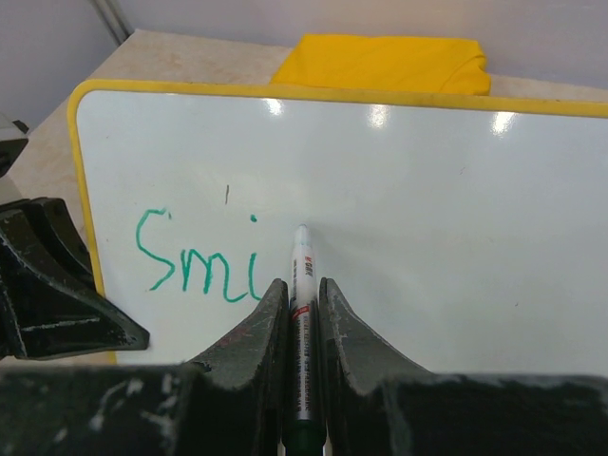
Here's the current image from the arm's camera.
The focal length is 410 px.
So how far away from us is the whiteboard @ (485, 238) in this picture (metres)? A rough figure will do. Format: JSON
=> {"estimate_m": 0.19}
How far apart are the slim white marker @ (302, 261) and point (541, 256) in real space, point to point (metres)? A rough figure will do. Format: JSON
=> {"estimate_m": 0.11}
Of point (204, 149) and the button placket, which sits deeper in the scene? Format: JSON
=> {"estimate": null}
